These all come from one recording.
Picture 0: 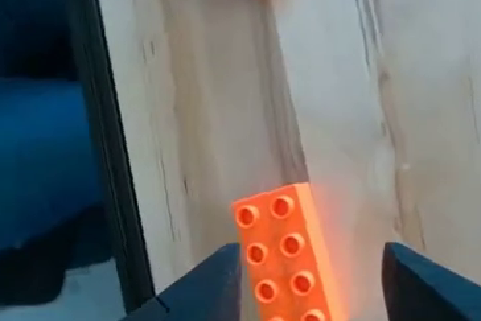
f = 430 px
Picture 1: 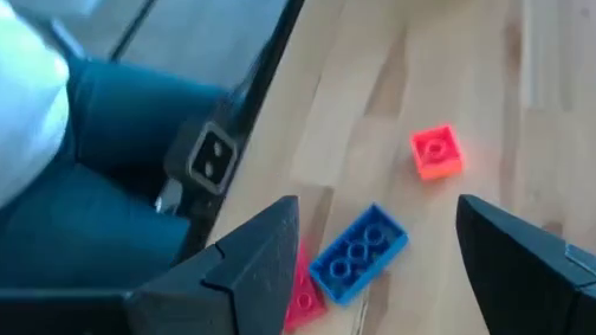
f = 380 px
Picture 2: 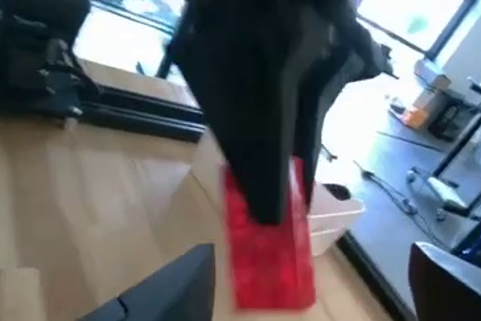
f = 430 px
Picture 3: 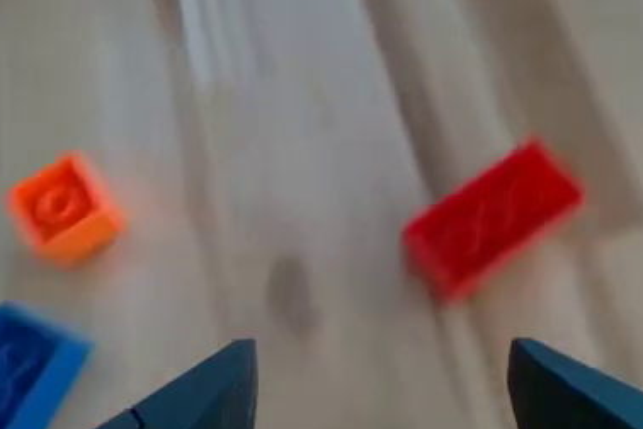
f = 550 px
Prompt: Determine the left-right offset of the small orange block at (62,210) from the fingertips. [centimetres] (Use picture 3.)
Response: Left 12.1cm

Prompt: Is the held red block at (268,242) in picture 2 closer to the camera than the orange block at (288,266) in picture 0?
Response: Yes

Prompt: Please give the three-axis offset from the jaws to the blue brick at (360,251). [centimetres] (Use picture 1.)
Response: Left 0.2cm, then down 10.3cm, then forward 12.2cm

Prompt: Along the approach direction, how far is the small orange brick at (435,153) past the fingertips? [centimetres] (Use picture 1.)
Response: 16.5cm

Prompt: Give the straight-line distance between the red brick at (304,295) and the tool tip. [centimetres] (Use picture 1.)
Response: 16.5cm

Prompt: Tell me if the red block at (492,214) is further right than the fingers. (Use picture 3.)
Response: Yes

